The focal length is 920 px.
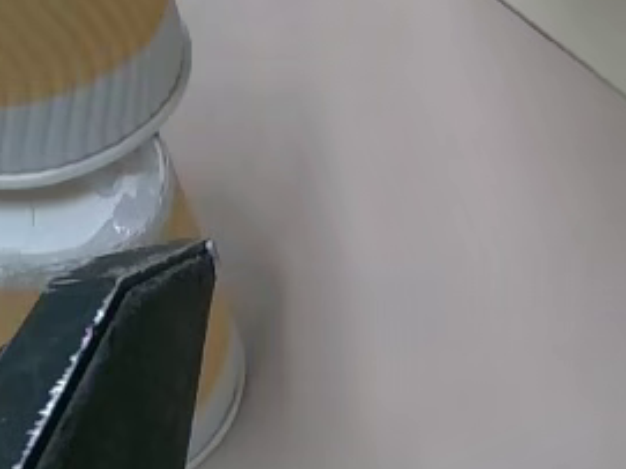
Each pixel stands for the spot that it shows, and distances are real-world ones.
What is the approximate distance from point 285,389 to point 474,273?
0.226 ft

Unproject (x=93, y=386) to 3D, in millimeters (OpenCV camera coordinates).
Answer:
(-16, 11, 69)

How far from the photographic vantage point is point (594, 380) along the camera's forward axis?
25.3 cm

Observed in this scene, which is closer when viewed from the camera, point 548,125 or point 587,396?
point 587,396

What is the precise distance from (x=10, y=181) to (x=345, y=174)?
0.483 feet

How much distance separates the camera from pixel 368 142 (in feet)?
1.021

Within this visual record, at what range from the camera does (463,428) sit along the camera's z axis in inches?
9.61

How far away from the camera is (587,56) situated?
34.4 cm

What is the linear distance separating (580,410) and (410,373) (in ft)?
0.159

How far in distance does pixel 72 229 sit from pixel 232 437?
8.9cm

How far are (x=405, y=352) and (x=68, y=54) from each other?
0.446ft

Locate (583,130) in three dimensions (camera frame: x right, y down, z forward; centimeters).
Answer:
(9.7, -3.8, 31.9)

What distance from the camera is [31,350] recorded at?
7.2 cm

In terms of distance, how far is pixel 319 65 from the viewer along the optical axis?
0.335 metres

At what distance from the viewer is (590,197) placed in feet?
0.981

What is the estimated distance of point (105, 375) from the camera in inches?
2.81

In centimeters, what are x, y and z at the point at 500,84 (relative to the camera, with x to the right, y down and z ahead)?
(7.0, -5.6, 33.2)

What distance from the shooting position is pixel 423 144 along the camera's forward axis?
1.022ft
